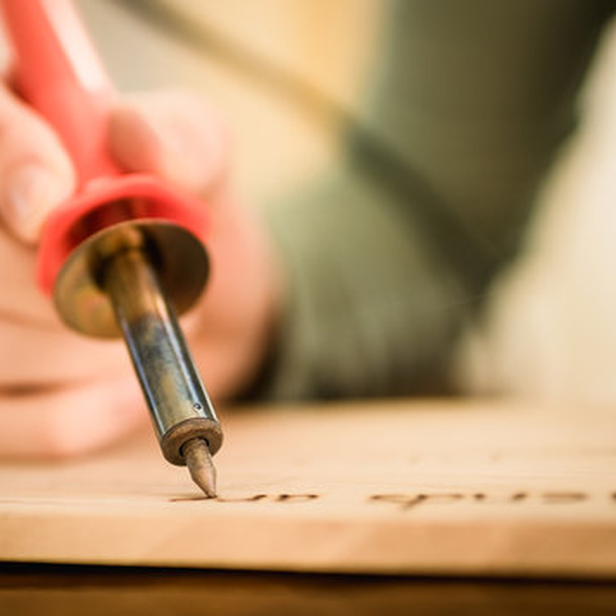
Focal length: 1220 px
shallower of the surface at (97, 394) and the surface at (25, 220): The surface at (25, 220).
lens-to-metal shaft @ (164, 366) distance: 254 millimeters.
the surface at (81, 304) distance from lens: 282 millimeters.
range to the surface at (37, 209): 279 millimeters.
